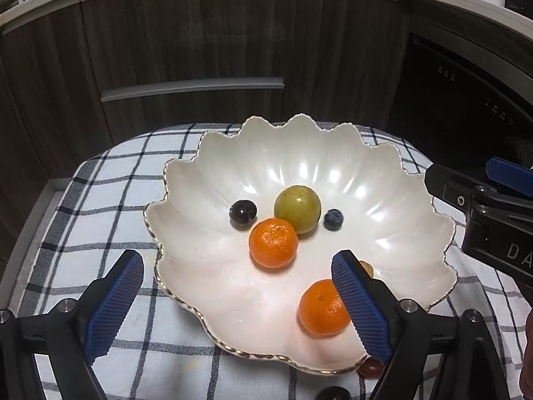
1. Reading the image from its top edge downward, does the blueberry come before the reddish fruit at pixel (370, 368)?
yes
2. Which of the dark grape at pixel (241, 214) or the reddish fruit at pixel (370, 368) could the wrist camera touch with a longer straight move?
the dark grape
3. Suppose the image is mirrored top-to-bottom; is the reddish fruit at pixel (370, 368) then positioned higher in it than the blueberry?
yes
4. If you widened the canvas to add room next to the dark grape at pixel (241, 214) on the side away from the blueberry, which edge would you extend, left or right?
left
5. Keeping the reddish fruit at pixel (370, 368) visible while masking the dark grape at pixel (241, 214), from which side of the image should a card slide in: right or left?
left
